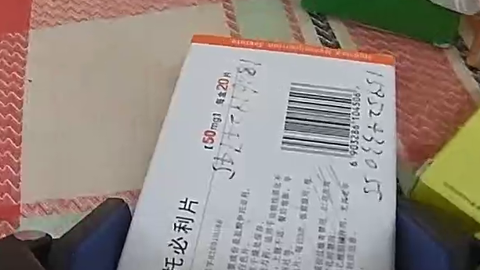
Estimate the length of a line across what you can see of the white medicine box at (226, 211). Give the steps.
Actual span ≈ 6.3 cm
Opposite edges: (133, 207), (395, 220)
Span in pixels = √((395 − 133)² + (220 − 207)²) = 262 px
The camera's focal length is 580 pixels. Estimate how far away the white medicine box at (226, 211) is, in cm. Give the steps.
Distance from the camera = focal length × actual span / span in pixels = 580 × 6.3 / 262 = 13.9 cm
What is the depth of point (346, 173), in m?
0.144
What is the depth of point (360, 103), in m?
0.160
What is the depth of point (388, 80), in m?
0.166
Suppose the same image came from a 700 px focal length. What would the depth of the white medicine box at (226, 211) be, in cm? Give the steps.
Distance from the camera = focal length × actual span / span in pixels = 700 × 6.3 / 262 = 16.8 cm
